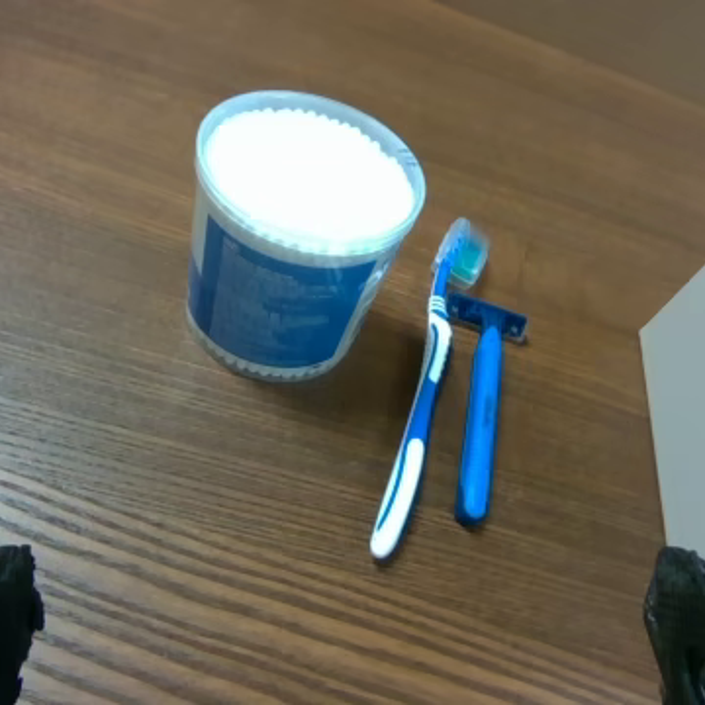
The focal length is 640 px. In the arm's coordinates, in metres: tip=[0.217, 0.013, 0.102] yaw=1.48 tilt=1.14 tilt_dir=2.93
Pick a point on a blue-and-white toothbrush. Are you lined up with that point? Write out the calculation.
Blue-and-white toothbrush: at (459, 261)
Going straight down, the gripper lands: below the picture
Error right in the picture ~ 0.088 m
Error up in the picture ~ 0.205 m
Picture right, in the arm's axes = (cos(yaw), sin(yaw)) = (cos(1.48), sin(1.48)) = (0.091, 0.996)
Picture up, in the arm's axes = (-sin(yaw), cos(yaw)) = (-0.996, 0.091)
Move = error right * picture right + error up * picture up = 0.088 * (0.091, 0.996) + 0.205 * (-0.996, 0.091) = (-0.196, 0.106) m
Target = tip + move = (0.217, 0.013) + (-0.196, 0.106) = (0.021, 0.119) m
Distance to move = sqrt((-0.196)**2 + 0.106**2) = 0.223 m
Lined up (within 0.02 m)? 0.223 >= 0.02, so no
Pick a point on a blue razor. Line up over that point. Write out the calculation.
Blue razor: at (498, 324)
Going straight down, the gripper lands: below the picture
Error right in the picture ~ 0.104 m
Error up in the picture ~ 0.167 m
Picture right, in the arm's axes = (cos(yaw), sin(yaw)) = (cos(1.48), sin(1.48)) = (0.091, 0.996)
Picture up, in the arm's axes = (-sin(yaw), cos(yaw)) = (-0.996, 0.091)
Move = error right * picture right + error up * picture up = 0.104 * (0.091, 0.996) + 0.167 * (-0.996, 0.091) = (-0.157, 0.119) m
Target = tip + move = (0.217, 0.013) + (-0.157, 0.119) = (0.060, 0.132) m
Distance to move = sqrt((-0.157)**2 + 0.119**2) = 0.197 m
Lined up before moving (within 0.02 m)? 0.197 >= 0.02, so no
